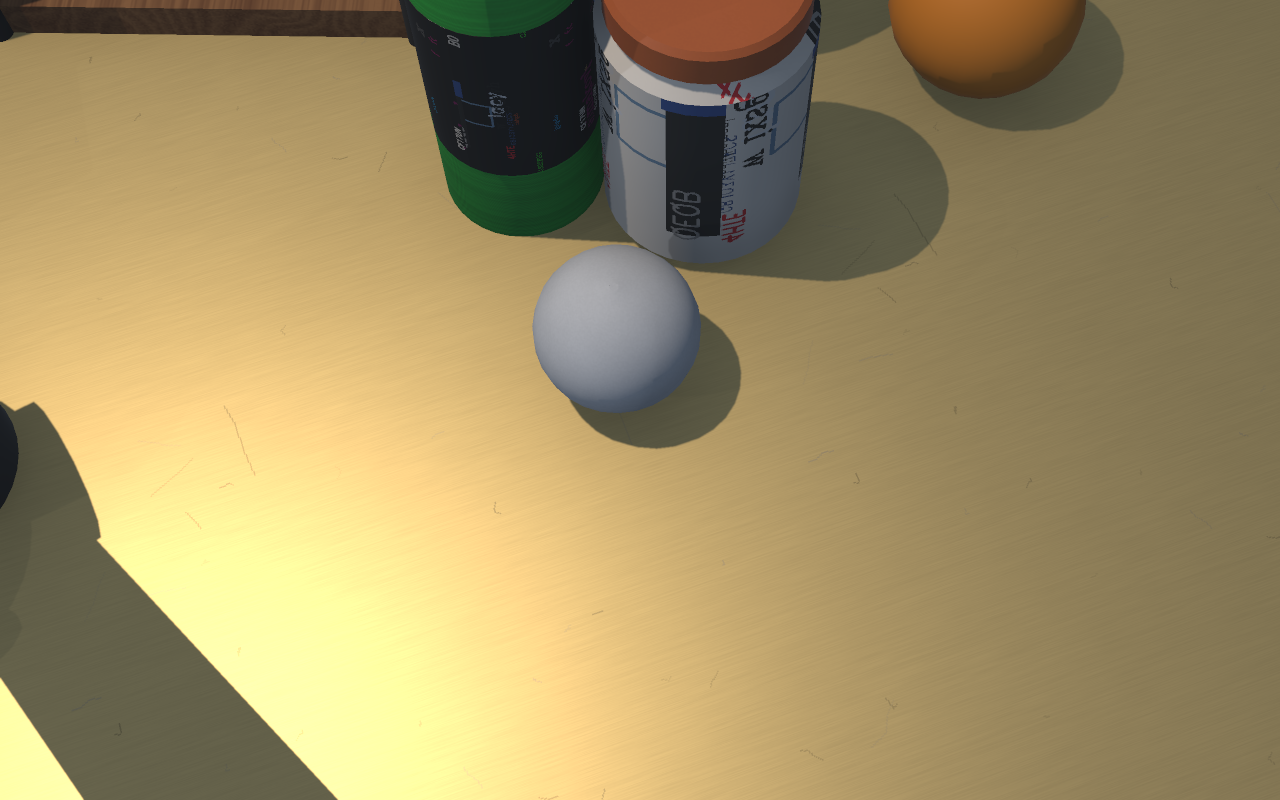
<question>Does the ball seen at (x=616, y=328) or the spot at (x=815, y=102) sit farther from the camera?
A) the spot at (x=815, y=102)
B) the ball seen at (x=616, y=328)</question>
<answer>A</answer>
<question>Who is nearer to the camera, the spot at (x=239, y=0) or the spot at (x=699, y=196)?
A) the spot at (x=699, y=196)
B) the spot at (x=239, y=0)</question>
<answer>A</answer>
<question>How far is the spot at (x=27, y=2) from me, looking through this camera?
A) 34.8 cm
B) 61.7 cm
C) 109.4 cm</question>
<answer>B</answer>
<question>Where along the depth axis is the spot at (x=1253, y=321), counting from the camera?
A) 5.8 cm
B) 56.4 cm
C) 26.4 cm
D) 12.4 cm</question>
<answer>B</answer>
